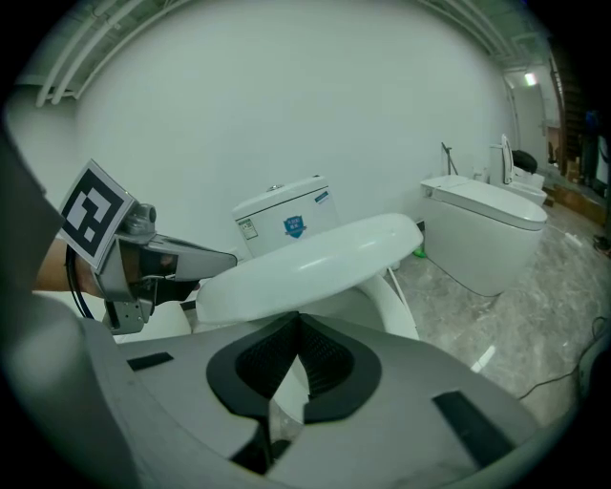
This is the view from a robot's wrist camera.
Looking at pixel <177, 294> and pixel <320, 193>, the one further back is pixel <320, 193>.
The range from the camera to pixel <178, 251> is 4.4 in.
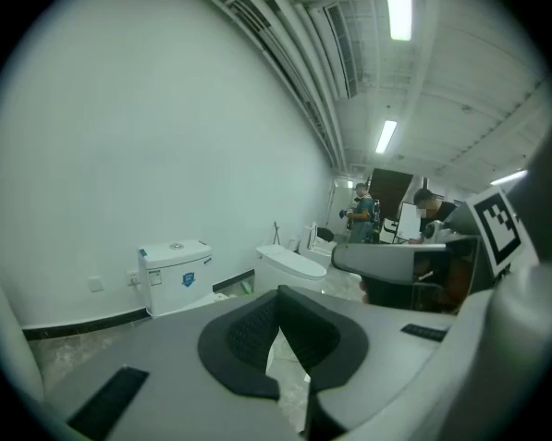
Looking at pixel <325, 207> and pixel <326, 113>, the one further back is pixel <325, 207>.
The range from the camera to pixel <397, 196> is 144.1 in.
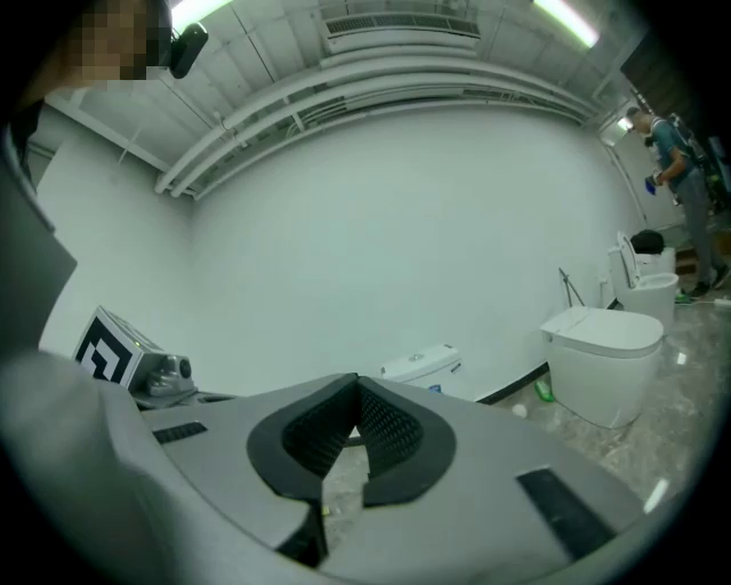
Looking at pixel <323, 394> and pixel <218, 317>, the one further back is pixel <218, 317>.
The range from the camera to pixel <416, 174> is 41.8 in.
